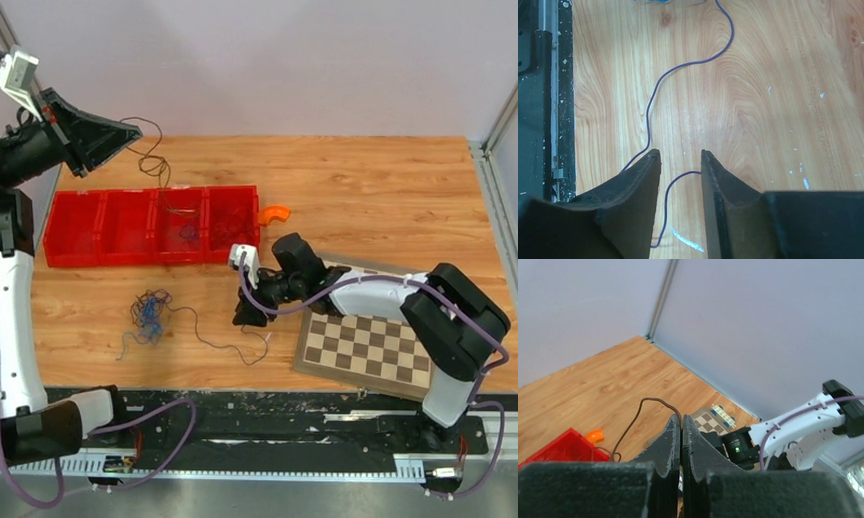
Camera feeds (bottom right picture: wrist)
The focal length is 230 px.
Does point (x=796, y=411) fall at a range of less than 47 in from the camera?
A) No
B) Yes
B)
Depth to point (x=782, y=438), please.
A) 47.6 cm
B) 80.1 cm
A)
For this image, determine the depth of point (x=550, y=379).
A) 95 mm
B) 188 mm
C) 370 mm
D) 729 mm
D)
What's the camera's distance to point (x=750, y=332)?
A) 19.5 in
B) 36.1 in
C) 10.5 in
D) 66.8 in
B)
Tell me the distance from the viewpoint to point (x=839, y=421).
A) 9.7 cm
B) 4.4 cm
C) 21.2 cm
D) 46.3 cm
D)
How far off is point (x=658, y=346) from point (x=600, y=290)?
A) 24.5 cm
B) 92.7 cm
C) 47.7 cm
C)
